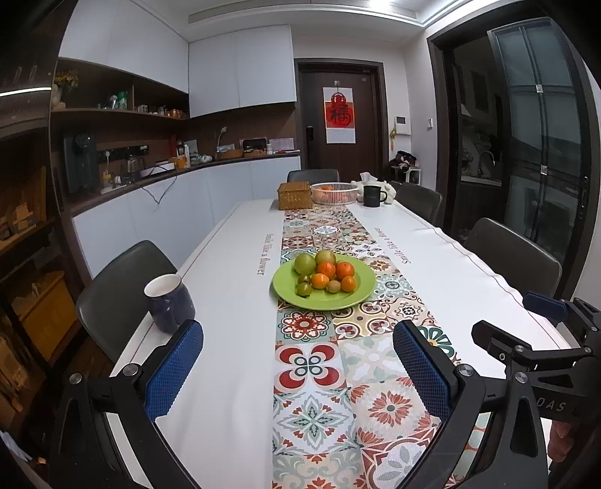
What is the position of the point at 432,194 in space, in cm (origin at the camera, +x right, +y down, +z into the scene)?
(58.1, -26.3, 85.2)

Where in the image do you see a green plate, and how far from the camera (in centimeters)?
(361,292), 43.1 centimeters

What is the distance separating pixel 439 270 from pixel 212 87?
221.0 centimetres

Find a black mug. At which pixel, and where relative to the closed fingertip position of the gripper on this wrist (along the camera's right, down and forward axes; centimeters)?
[373, 196], offset (35.0, -31.2, 88.1)

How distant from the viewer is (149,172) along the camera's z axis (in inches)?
45.59

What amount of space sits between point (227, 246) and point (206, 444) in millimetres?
595

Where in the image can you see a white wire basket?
(333, 193)

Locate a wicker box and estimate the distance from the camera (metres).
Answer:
[295,195], 1.028 metres

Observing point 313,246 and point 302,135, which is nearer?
point 313,246

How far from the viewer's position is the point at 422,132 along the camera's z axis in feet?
5.94

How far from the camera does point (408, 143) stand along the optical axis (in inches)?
82.53

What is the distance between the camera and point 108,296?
37.6 centimetres

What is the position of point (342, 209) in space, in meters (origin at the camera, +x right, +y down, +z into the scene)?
(0.198, -0.205, 1.005)

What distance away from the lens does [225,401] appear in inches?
9.87

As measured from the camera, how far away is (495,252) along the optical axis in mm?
482

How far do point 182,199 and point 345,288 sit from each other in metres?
1.45

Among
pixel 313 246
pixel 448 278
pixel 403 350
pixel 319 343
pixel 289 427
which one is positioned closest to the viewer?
pixel 403 350

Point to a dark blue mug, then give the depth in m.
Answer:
[170,303], 0.344 m

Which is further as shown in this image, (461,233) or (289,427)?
(461,233)

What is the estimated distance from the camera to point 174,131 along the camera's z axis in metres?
1.91

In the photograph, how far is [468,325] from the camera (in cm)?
32.4

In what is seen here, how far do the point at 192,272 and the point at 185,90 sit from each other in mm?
1965
